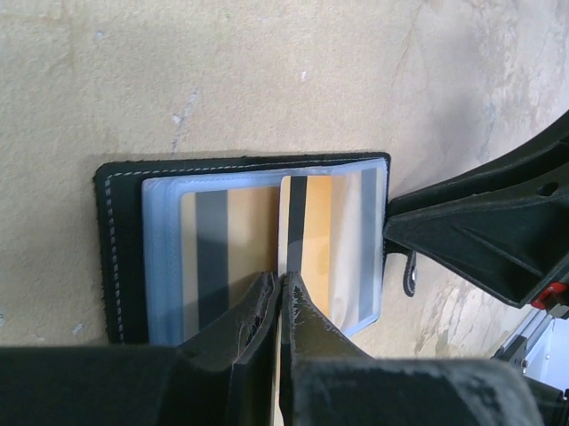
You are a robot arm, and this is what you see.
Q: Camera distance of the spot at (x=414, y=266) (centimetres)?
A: 24.1 centimetres
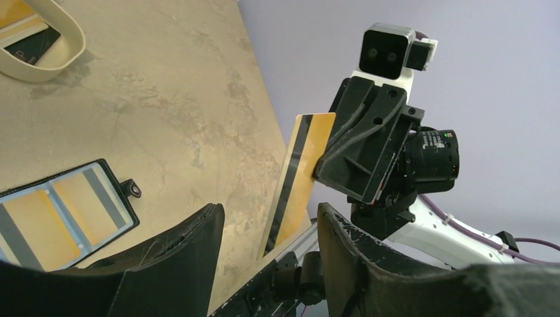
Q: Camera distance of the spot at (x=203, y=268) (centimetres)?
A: 11.0 centimetres
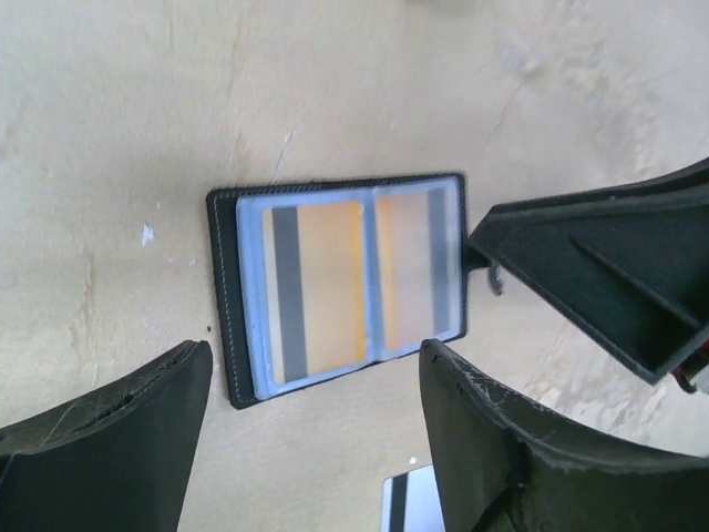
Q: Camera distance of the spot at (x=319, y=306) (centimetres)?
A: 23.6 centimetres
